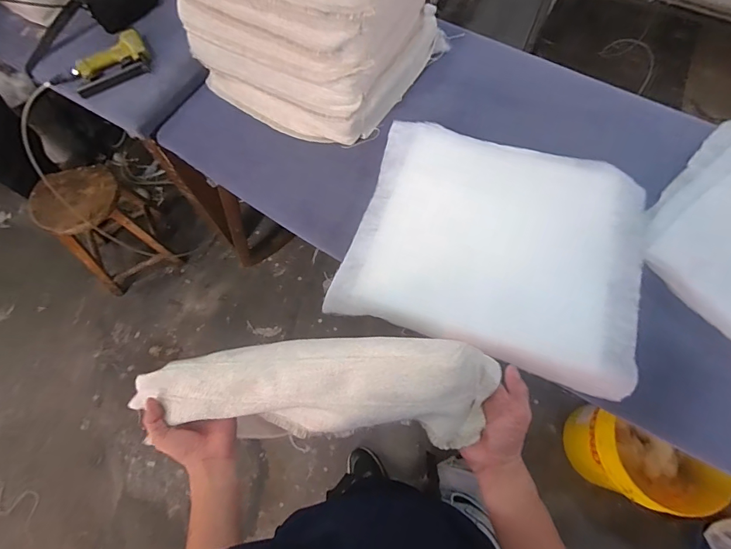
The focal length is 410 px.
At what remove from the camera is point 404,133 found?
88.1cm

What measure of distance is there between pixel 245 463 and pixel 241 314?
0.517 metres

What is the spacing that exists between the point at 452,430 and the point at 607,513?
3.936ft

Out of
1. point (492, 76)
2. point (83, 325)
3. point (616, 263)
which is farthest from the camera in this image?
point (83, 325)

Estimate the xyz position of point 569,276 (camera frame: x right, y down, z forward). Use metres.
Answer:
(0.389, 0.004, 0.771)

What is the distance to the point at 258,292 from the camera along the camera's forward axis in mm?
1555

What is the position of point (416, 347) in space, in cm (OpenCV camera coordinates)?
(6.1, 8.7, 48.4)

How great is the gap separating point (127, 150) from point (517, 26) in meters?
1.904

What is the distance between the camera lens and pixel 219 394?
1.717 feet

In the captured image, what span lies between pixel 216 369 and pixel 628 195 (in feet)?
2.680

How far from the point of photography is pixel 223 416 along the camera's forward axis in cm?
53.3

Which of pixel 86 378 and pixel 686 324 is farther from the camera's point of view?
pixel 86 378

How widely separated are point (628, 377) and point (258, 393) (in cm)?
61.9

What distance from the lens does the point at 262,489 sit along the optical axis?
1.313m

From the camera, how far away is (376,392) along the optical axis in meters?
0.481

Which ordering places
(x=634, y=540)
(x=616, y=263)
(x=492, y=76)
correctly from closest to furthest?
1. (x=616, y=263)
2. (x=492, y=76)
3. (x=634, y=540)

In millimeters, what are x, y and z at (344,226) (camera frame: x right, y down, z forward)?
(-48, -108, 915)

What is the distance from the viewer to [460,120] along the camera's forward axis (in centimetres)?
100.1

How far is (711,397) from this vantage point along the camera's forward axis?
779 millimetres

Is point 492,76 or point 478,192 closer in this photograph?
point 478,192

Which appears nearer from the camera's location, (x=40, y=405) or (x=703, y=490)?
(x=703, y=490)

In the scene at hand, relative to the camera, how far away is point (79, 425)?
140.9 cm

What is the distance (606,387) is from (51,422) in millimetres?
1713
